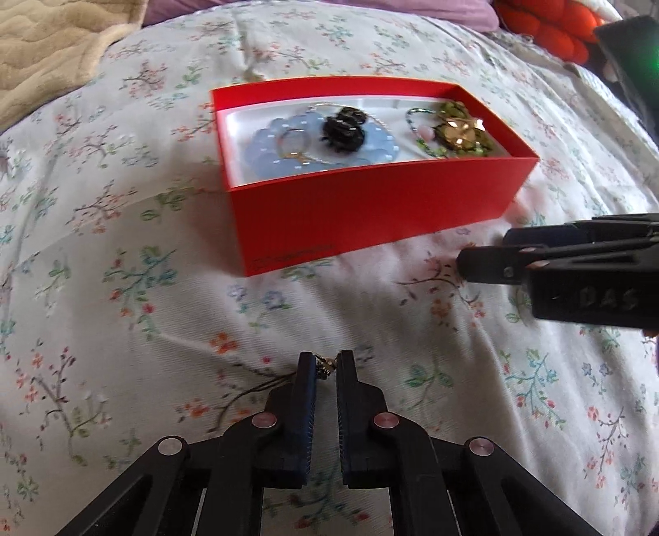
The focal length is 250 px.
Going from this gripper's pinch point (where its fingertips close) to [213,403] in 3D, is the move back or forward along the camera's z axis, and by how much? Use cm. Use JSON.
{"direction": "back", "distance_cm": 2.2}

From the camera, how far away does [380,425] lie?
0.241 feet

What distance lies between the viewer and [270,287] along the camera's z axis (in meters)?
0.140

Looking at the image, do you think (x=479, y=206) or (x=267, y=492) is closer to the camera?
(x=267, y=492)

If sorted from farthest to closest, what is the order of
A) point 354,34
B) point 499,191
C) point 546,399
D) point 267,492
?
point 354,34, point 499,191, point 546,399, point 267,492

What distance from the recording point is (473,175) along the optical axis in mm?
134

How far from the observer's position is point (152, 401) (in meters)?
0.104

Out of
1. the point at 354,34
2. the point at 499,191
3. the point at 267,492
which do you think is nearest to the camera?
the point at 267,492

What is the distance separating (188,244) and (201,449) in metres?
0.104

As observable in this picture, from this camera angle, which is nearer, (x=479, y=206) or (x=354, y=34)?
(x=479, y=206)

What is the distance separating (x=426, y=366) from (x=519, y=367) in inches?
2.20

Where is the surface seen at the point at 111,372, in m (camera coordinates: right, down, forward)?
(-0.100, 0.044, 0.106)

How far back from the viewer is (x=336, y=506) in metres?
0.094

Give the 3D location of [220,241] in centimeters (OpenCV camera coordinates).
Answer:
(-5.6, -1.8, 14.6)

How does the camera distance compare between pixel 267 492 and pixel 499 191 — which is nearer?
pixel 267 492

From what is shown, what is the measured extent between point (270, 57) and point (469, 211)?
0.256 m

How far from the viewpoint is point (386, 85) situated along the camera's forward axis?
0.166 m

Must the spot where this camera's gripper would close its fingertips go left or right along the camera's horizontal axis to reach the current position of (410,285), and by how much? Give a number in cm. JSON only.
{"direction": "right", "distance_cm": 4.1}

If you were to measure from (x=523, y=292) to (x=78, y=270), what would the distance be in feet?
0.856

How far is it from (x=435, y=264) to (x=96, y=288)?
0.606ft

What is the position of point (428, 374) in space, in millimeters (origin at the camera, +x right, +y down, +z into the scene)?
(45, 45, 128)

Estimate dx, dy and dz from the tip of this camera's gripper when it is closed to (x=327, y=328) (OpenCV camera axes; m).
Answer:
(-0.001, -0.012, 0.004)

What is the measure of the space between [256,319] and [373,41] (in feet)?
1.166

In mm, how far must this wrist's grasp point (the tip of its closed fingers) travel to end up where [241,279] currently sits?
55

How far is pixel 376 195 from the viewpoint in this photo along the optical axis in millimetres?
123

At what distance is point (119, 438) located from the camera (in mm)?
92

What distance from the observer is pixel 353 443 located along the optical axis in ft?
0.232
